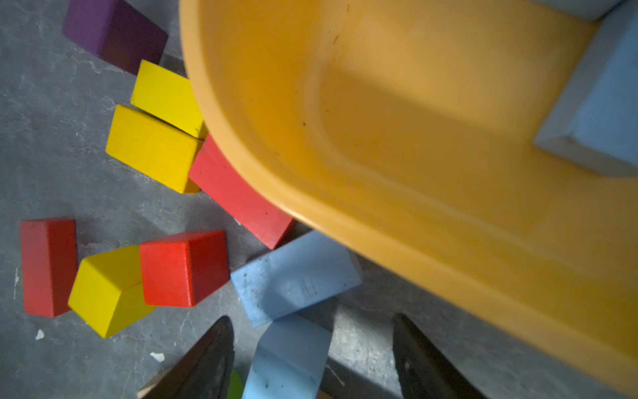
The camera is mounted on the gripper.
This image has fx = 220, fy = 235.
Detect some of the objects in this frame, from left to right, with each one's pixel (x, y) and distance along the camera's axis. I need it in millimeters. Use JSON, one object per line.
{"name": "yellow block", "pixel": [107, 293], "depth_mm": 114}
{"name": "purple block", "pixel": [113, 31], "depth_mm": 111}
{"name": "yellow block", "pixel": [158, 150], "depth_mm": 122}
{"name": "yellow block", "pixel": [167, 95], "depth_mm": 121}
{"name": "red block", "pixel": [181, 270], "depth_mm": 102}
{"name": "red block", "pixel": [210, 170], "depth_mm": 114}
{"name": "blue block", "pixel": [290, 359], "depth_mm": 91}
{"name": "blue block", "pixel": [313, 268], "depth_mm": 102}

